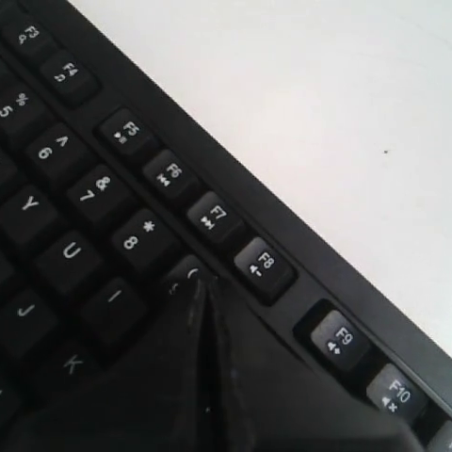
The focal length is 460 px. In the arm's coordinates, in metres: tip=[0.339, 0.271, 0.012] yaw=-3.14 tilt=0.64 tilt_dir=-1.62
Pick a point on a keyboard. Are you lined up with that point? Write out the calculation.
Keyboard: pixel (65, 197)
Where the gripper would land if lowered vertically: (204, 337)
Gap right in the picture ~ -0.040 m
Gap up in the picture ~ 0.038 m
Picture right, in the arm's axes = (cos(yaw), sin(yaw)) = (cos(-3.14), sin(-3.14)) = (-1.000, -0.002)
Picture up, in the arm's axes = (-sin(yaw), cos(yaw)) = (0.002, -1.000)
Move = gap right * picture right + gap up * picture up = -0.040 * (-1.000, -0.002) + 0.038 * (0.002, -1.000) = (0.040, -0.038) m
New position = tip + move = (0.339, 0.271) + (0.040, -0.038) = (0.379, 0.233) m
Distance to move = sqrt(0.040**2 + (-0.038)**2) = 0.055 m
Lined up (within 0.02 m)? 0.055 >= 0.02, so no
